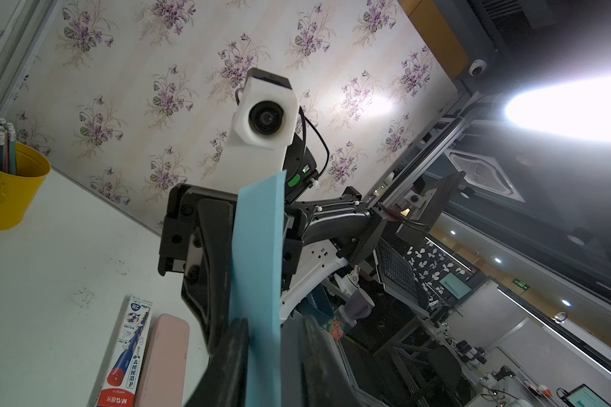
Operator: pointing at the pink case at x=162, y=375: required horizontal and vertical move
Answer in a sentence.
Robot: The alignment correction needed for the pink case at x=162, y=375 in the tool frame is 18.7 cm to the left and 34.7 cm down.
Operator: What is the forward (approach-axis) distance from the jaw tips to the pink case at x=162, y=375? Answer in a sentence.
Robot: Looking down the gripper's axis, the fingertips are behind the pink case at x=162, y=375 by 16.2 cm.
